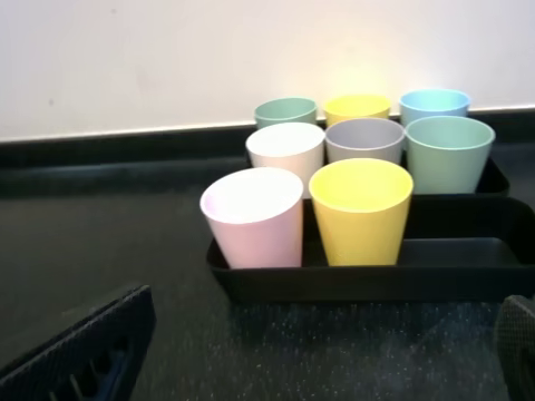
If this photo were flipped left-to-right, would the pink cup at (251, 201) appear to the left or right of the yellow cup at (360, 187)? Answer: right
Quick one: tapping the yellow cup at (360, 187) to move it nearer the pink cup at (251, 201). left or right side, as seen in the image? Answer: right
